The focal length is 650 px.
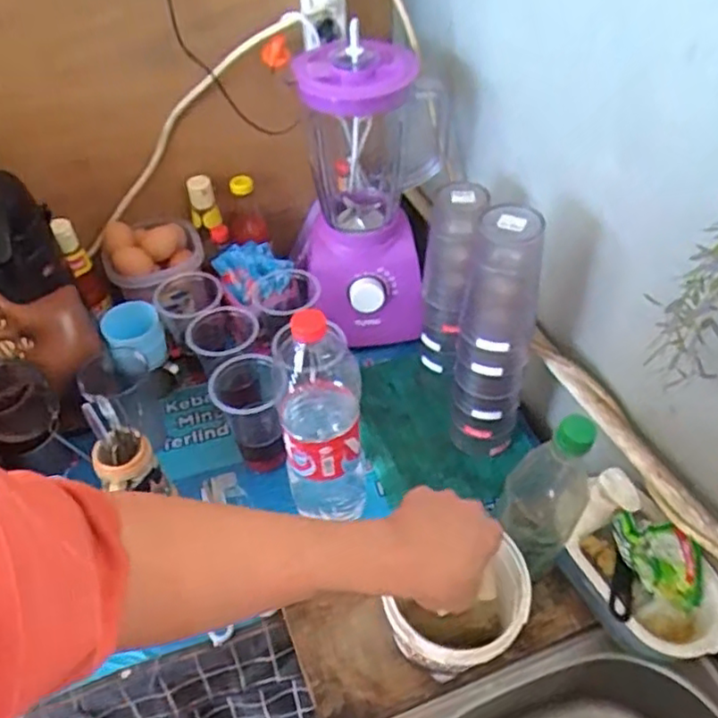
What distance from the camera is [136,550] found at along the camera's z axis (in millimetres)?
401

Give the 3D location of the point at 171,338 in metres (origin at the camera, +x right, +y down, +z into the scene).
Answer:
(-0.276, -0.031, 0.952)

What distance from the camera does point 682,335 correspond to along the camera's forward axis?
1.800ft

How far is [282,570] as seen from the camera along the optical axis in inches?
17.60

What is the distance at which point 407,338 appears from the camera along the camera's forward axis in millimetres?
991

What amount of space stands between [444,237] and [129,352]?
0.423 meters

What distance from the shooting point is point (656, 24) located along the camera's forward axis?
0.527 m

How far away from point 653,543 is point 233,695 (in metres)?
0.485

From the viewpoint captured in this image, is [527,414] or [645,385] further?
[527,414]

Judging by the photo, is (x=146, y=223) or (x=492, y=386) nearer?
(x=492, y=386)

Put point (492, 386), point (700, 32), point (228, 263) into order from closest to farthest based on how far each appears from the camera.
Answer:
1. point (700, 32)
2. point (492, 386)
3. point (228, 263)

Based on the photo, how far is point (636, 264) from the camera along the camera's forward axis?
0.647 m

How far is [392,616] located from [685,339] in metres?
0.348

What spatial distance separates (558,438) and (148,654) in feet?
1.628

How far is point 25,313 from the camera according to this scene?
752mm

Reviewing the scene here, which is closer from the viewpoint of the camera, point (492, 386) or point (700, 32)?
point (700, 32)

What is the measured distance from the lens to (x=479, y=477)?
2.776 feet

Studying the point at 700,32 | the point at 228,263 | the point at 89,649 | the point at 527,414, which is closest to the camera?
the point at 89,649

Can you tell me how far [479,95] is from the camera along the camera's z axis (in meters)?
0.823

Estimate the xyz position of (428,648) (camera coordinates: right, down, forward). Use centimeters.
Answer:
(6.1, 25.7, 57.5)

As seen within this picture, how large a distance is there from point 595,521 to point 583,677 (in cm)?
23.6

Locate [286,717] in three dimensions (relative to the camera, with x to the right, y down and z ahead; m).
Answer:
(-0.089, 0.439, 0.794)

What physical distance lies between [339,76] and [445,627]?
1.966 ft
